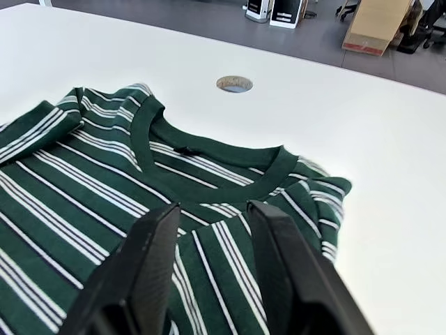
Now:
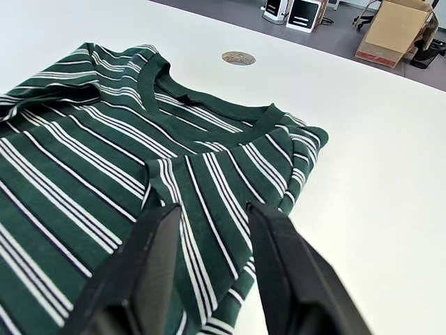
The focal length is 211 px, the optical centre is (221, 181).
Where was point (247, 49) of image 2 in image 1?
[241, 71]
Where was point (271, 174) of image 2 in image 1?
hidden
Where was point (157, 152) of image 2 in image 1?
hidden
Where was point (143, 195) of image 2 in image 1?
hidden
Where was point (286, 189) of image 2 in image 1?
hidden
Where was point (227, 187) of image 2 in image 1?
[250, 270]
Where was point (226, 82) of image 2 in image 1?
[225, 114]
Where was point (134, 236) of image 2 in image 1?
on the gripper
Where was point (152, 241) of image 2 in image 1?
on the gripper
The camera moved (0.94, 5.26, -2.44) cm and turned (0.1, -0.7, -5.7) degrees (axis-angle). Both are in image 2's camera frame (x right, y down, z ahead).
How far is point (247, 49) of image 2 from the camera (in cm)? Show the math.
Match in image 1: (241, 71)
Lens distortion: small
Without the rotation = (241, 71) rotated by (-0.1, 0.7, 5.7) degrees = (254, 74)
Parallax in y = 74 - 49 = 25 px
Pixels from centre = 74 - 181 = -107 px
Depth = (focal length * move down - pixels from centre * move ahead) / parallax = (211 * 5.26 - (-107) * (-2.44)) / 25 = (1109.86 - 261.08) / 25 = 848.78 / 25 = 34.0 cm
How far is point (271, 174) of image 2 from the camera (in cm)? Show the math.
Match in image 1: hidden, so can't triangulate
Depth by eye: about 16.3 cm
